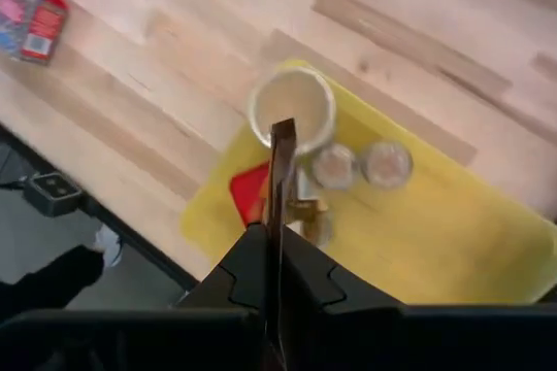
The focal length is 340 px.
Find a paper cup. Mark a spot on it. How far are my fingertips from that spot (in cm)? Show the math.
Where the fingertips would meet: at (273, 241), depth: about 10.9 cm
Paper cup: at (292, 106), depth: about 22.5 cm
Forward = object depth - fingertip depth = 22.5 - 10.9 = 11.6 cm
Right of the fingertips: about 2.4 cm
Down from the fingertips: about -7.0 cm
Total distance = sqrt(forward^2 + right^2 + down^2) = sqrt(11.6^2 + 2.4^2 + (-7.0)^2) = 13.8 cm
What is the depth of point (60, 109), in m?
0.416
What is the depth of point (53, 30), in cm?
38.6
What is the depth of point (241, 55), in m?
0.341
